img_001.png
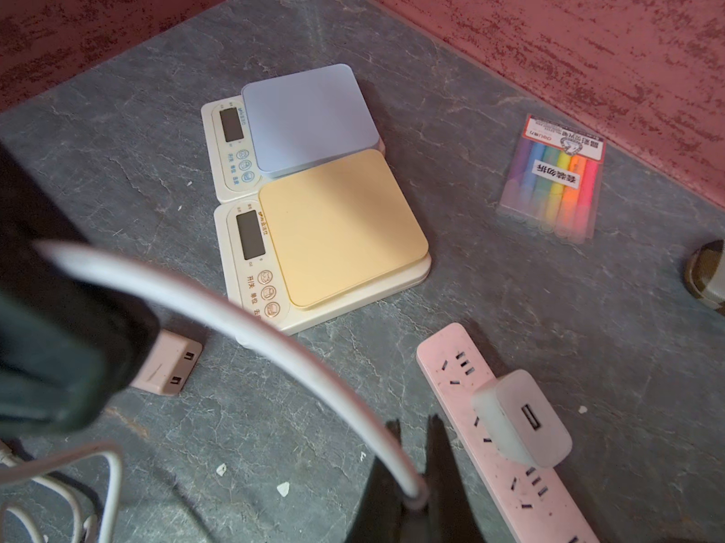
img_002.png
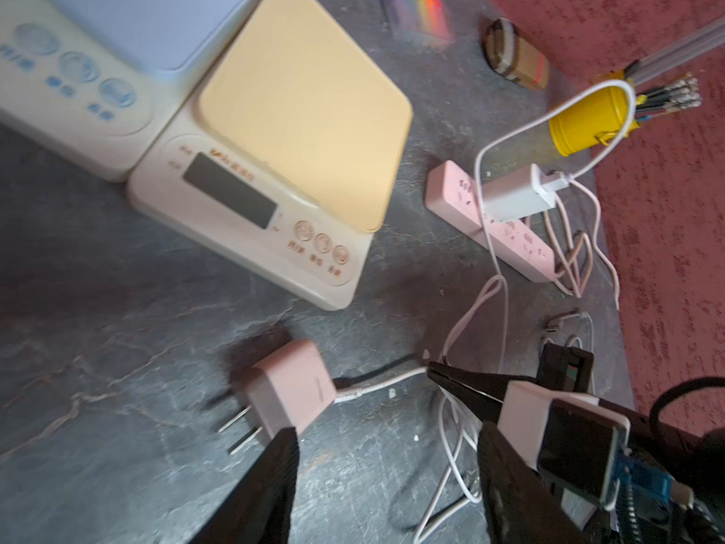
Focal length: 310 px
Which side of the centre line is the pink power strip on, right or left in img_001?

Right

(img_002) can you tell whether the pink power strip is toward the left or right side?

Right

